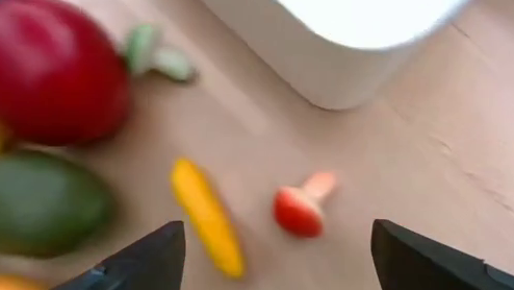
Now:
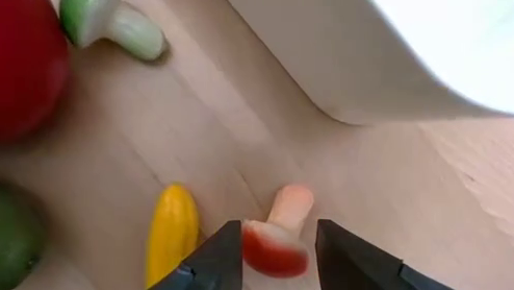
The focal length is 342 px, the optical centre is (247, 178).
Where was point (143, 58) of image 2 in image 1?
[178, 80]
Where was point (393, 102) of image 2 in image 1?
[333, 73]
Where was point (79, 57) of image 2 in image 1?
[135, 85]
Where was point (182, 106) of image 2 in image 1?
[208, 112]
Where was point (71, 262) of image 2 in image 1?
[130, 231]
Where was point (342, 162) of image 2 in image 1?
[333, 142]
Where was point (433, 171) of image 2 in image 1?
[412, 144]
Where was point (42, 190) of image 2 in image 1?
[111, 179]
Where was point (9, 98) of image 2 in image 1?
[92, 105]
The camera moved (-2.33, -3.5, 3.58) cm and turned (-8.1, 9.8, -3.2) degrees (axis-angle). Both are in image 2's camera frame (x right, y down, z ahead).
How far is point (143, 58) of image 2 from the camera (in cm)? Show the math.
Same point in image 1: (178, 80)
Lens distortion: small
Without the rotation = (178, 80) rotated by (8.1, -9.8, 3.2) degrees = (116, 12)
Parallax in y = 12 - 58 = -46 px
Pixels from centre = 12 - 178 = -166 px
Depth = (focal length * move down - pixels from centre * move ahead) / parallax = (342 * (-3.5) - (-166) * 3.58) / (-46) = (-1197 - (-594.28)) / (-46) = -602.72 / (-46) = 13.1 cm
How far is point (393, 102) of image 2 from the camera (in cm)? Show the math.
Same point in image 1: (333, 73)
Lens distortion: small
Without the rotation = (333, 73) rotated by (8.1, -9.8, 3.2) degrees = (283, 25)
Parallax in x = 283 - 393 = -110 px
Pixels from centre = 283 - 247 = 36 px
Depth = (focal length * move right - pixels from centre * move ahead) / parallax = (342 * (-2.33) - 36 * 3.58) / (-110) = (-796.86 - 128.88) / (-110) = -925.74 / (-110) = 8.4 cm
